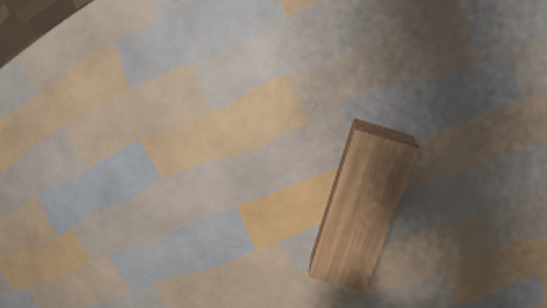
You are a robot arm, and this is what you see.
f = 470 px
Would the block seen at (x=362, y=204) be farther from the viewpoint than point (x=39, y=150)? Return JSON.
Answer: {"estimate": false}
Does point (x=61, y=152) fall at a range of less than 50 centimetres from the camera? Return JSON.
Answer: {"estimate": true}
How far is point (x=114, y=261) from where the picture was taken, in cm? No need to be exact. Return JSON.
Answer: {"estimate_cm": 41}
